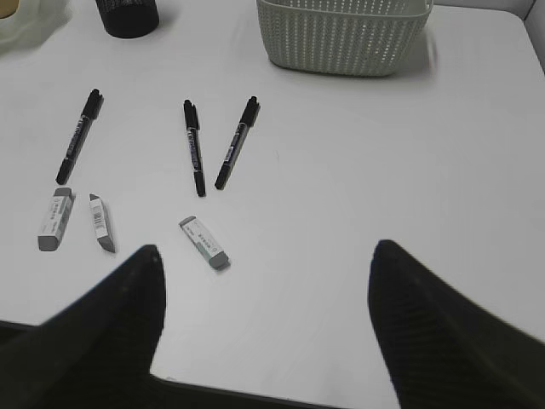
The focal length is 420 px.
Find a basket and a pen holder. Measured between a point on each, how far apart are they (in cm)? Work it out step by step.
Basket: pixel (345, 37), depth ≈ 47.1 cm
Pen holder: pixel (128, 19), depth ≈ 55.9 cm
Offset in the image plane ≈ 27.9 cm
Depth offset = 55.9 − 47.1 = 8.8 cm
Total distance = √(offset in the image plane² + depth offset²) = √(27.9² + 8.8²) = 29.3 cm
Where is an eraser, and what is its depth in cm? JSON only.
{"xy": [201, 238], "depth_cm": 36.8}
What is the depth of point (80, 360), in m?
0.07
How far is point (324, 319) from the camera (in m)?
0.34
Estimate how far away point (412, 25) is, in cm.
45.5
